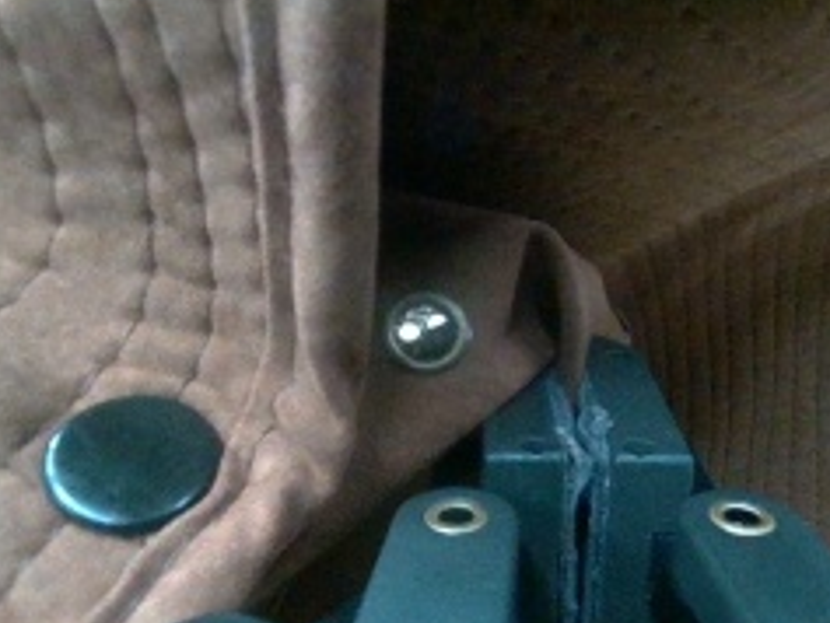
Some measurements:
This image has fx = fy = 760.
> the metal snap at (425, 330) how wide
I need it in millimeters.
Approximately 10mm.
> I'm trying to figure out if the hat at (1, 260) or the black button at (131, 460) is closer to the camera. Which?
I'd say the black button.
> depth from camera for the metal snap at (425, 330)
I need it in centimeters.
Approximately 9.2cm.
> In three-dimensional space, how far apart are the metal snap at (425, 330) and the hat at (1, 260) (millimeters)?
About 65mm apart.
